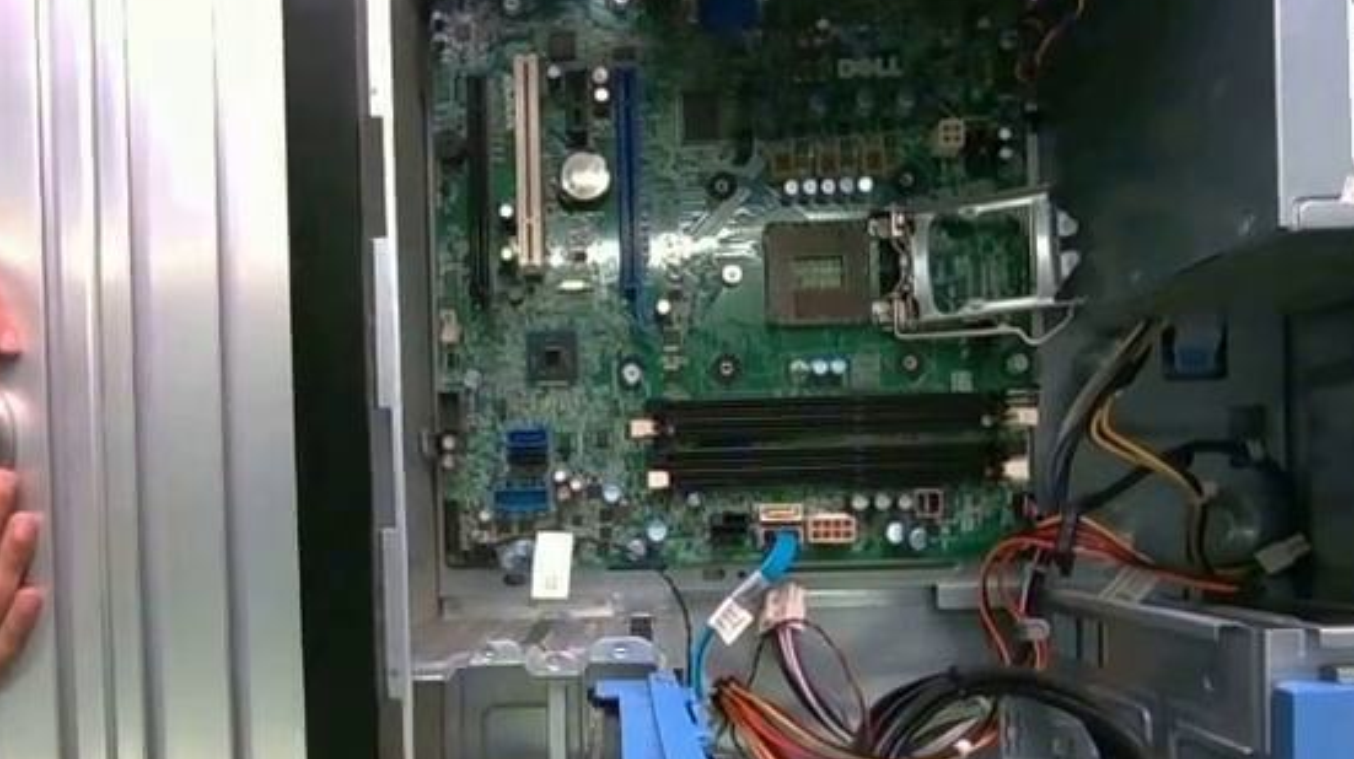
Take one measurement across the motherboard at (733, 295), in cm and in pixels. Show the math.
True size ≈ 22.4 cm
Edge pixels: (732, 22), (735, 560)
Size in the image = sqrt((735 - 732)^2 + (560 - 22)^2) = 538 px
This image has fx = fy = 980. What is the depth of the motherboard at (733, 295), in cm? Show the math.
Distance from the camera = focal length * true size / size in the image = 980 * 22.4 / 538 = 40.8 cm
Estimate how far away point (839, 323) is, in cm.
40.0
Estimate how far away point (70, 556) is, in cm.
43.8
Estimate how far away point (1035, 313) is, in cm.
37.8
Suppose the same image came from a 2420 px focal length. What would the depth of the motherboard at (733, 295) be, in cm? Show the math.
Distance from the camera = focal length * true size / size in the image = 2420 * 22.4 / 538 = 100.8 cm
